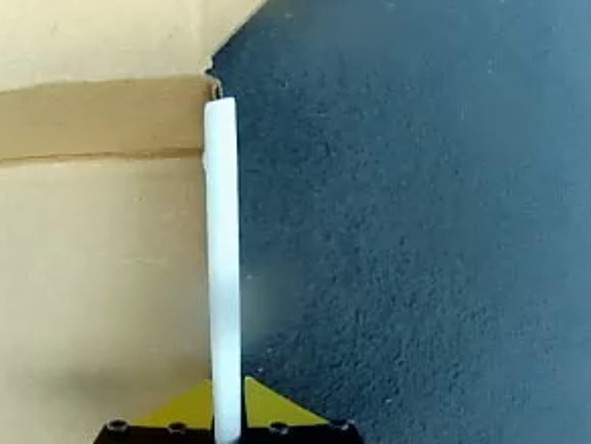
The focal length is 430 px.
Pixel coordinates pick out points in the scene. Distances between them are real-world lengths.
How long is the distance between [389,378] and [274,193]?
61 mm

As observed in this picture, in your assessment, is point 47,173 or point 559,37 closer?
point 47,173

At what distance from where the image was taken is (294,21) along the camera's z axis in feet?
0.369

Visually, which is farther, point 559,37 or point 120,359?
point 559,37

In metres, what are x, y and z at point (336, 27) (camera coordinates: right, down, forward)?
(0.013, -0.056, 0.115)

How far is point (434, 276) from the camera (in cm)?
11.7

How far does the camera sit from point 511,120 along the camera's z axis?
124mm

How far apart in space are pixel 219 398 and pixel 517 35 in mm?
145

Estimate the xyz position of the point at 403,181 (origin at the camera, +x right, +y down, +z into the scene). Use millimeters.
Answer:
(30, -11, 116)

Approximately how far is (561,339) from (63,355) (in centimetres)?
15.9

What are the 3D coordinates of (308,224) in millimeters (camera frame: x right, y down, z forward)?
(3, 0, 111)

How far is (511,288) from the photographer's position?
4.77 inches

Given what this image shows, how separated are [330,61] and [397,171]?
3.5 cm

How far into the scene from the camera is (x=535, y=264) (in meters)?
0.123

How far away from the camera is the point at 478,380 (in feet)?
0.389

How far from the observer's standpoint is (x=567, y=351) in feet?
0.412

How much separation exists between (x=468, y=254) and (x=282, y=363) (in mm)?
62

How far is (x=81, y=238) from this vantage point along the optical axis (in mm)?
100

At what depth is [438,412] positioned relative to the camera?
11.6 centimetres

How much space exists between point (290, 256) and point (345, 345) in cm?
2.9
